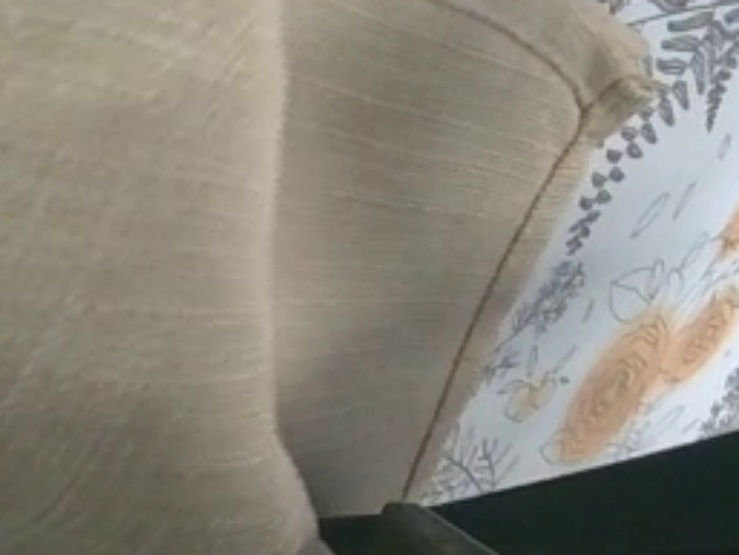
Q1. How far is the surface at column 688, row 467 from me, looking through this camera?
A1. Its depth is about 166 millimeters.

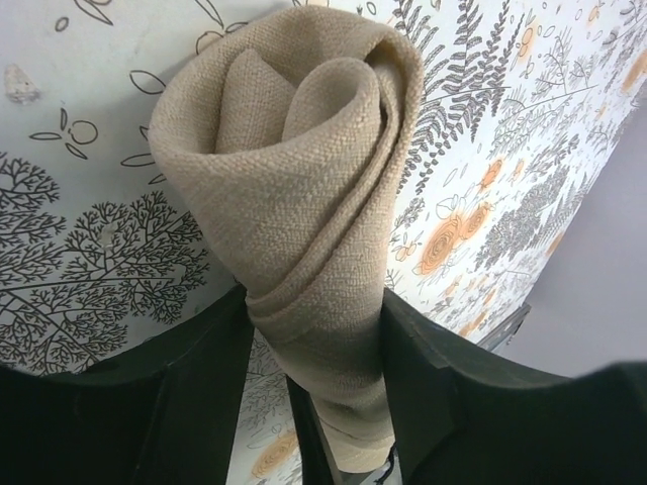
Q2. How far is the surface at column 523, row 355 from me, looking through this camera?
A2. Its depth is about 697 millimeters.

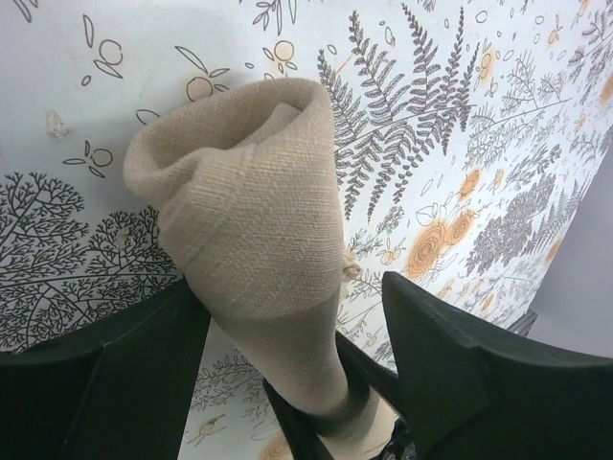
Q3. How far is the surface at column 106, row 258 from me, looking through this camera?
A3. Its depth is about 122 millimeters.

